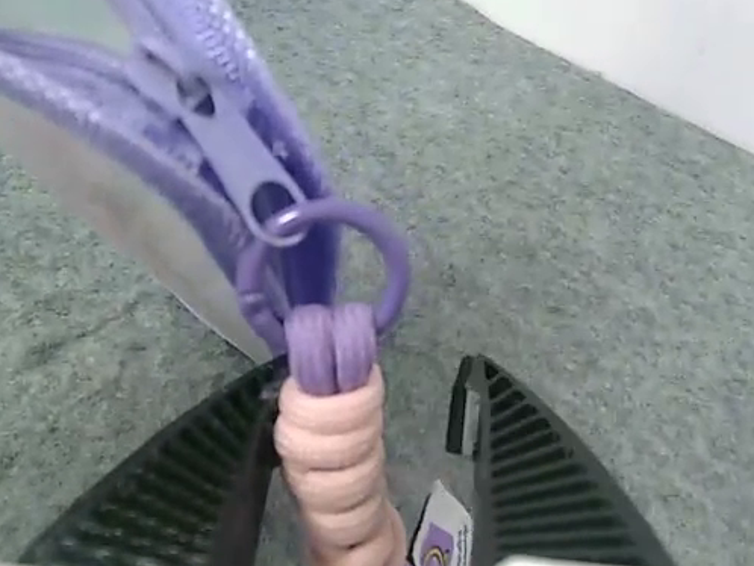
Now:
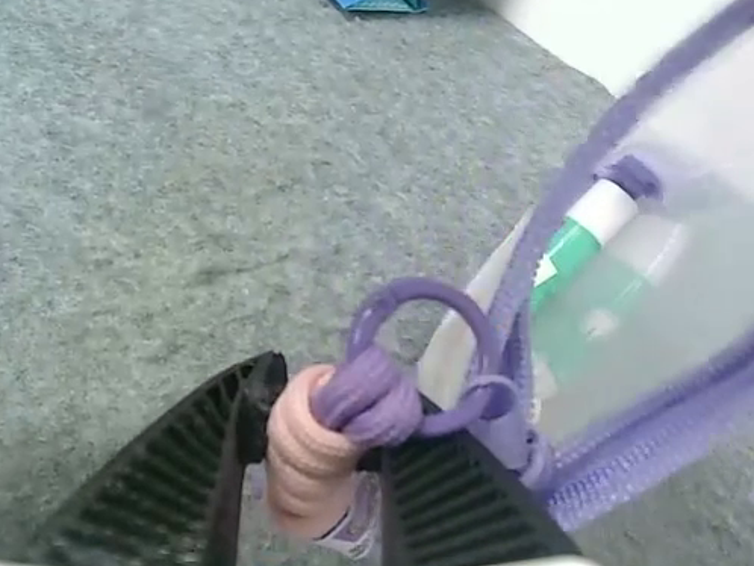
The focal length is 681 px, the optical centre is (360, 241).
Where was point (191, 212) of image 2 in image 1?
[12, 278]
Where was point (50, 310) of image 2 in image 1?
out of view
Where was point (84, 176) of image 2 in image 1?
out of view
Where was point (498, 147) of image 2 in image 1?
[367, 105]
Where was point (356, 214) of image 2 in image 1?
hidden
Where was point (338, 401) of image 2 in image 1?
moved
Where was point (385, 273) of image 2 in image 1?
hidden
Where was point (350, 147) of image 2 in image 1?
hidden
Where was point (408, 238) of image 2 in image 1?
hidden
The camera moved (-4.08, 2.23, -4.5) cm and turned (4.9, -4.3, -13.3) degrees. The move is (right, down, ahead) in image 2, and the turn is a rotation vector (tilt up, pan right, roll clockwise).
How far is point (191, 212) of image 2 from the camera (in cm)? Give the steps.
Same point in image 1: (12, 278)
Lens distortion: small
Corrected for the turn = (12, 278) rotated by (-4.9, 4.3, 13.3) degrees = (67, 261)
Disparity in x = 67 - 191 = -124 px
Pixels from centre = 67 - 360 = -293 px
Depth = (focal length · move right - pixels from centre · move ahead) / disparity = (681 · (-4.08) - (-293) · (-4.5)) / (-124) = (-2778.48 - 1318.5) / (-124) = -4096.98 / (-124) = 33.0 cm
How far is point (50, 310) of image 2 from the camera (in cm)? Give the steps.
Same point in image 1: out of view, so can't triangulate
Depth ≈ 27.5 cm
